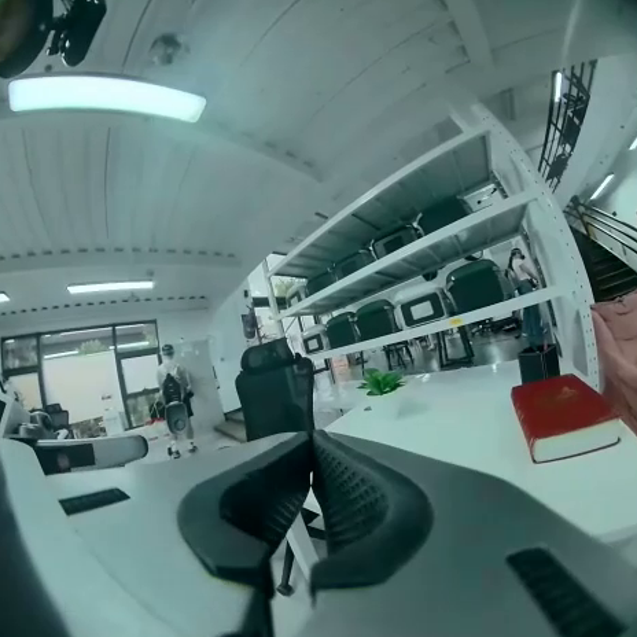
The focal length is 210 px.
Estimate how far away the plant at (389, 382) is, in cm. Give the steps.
Real size: about 13.7 cm
Edge pixels: (363, 382), (404, 382)
Size in pixels = 404 - 363 = 41 px
Distance from the camera = focal length * real size / size in pixels = 210 * 13.7 / 41 = 70.2 cm
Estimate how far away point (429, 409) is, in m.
0.62
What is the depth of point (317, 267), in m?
2.08
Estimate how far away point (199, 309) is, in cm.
463.4
